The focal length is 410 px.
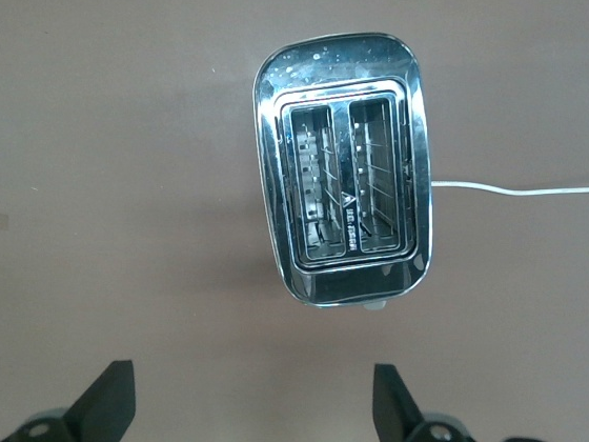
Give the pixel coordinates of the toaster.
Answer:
(343,165)

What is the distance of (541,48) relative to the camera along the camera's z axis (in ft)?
1.743

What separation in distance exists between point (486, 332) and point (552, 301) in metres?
0.105

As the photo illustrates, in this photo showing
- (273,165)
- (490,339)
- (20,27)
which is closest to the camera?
(273,165)

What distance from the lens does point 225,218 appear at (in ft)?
1.845

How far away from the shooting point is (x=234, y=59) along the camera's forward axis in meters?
0.521

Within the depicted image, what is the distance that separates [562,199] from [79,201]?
2.197 ft

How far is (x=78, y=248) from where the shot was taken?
56.3 cm

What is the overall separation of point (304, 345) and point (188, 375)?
0.181 meters

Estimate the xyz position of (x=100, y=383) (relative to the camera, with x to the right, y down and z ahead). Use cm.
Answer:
(-6.5, 5.4, 13.3)

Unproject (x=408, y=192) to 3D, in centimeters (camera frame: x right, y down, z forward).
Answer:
(10.6, -2.7, 38.3)

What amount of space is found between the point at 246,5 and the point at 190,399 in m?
0.564

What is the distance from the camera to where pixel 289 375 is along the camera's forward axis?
61.5 centimetres

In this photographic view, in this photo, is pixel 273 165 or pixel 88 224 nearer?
pixel 273 165

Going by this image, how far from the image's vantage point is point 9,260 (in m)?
0.562

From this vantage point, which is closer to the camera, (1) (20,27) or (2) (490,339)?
(1) (20,27)

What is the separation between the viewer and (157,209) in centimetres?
55.7

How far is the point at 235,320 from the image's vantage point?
23.38 inches
